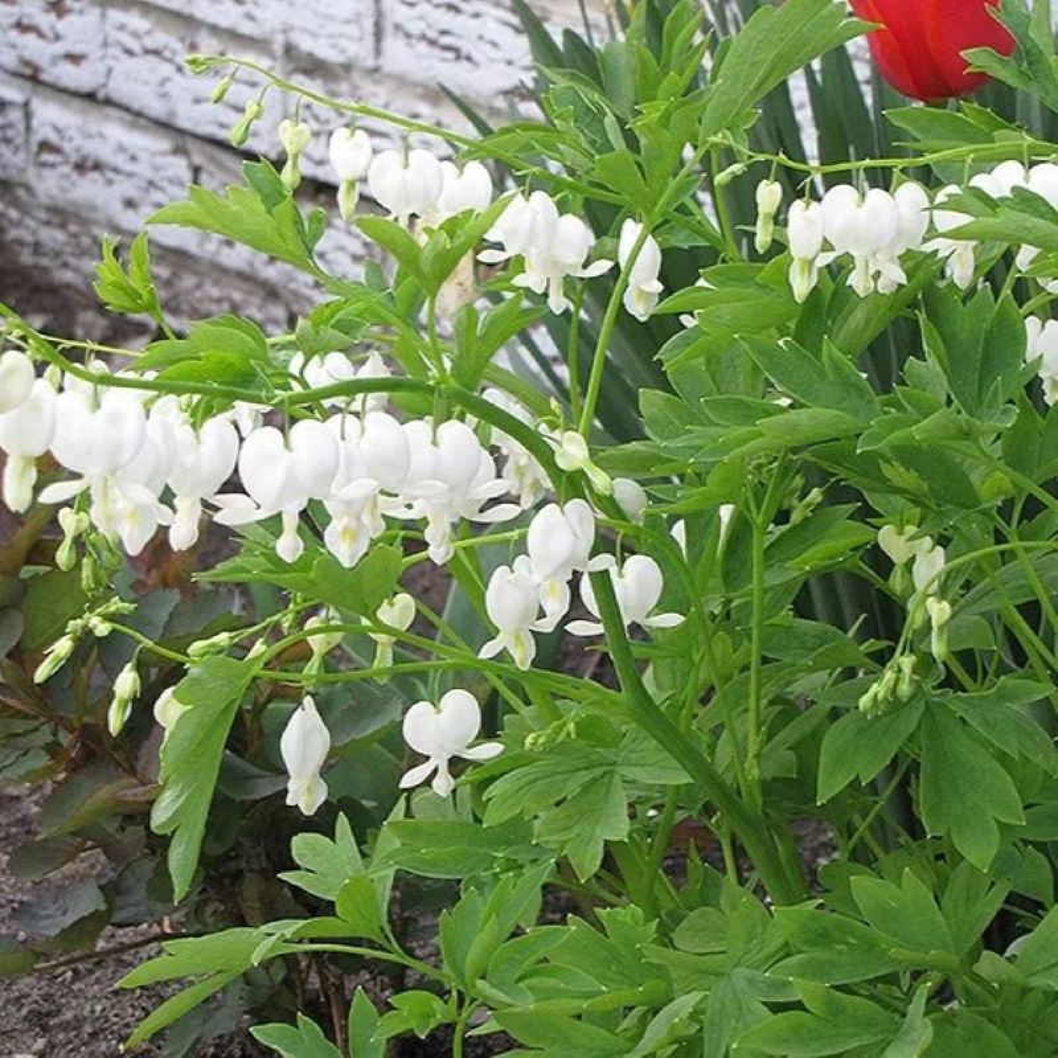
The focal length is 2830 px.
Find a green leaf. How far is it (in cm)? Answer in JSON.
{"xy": [196, 758], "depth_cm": 77.9}
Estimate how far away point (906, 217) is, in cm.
77.5
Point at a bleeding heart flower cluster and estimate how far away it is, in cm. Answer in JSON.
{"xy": [553, 577], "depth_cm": 76.1}
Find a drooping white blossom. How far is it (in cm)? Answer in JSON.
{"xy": [282, 479], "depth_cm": 71.0}
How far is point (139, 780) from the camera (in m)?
1.012
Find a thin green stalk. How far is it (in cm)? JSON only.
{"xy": [691, 755], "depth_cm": 81.1}
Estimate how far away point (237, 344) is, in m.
0.735
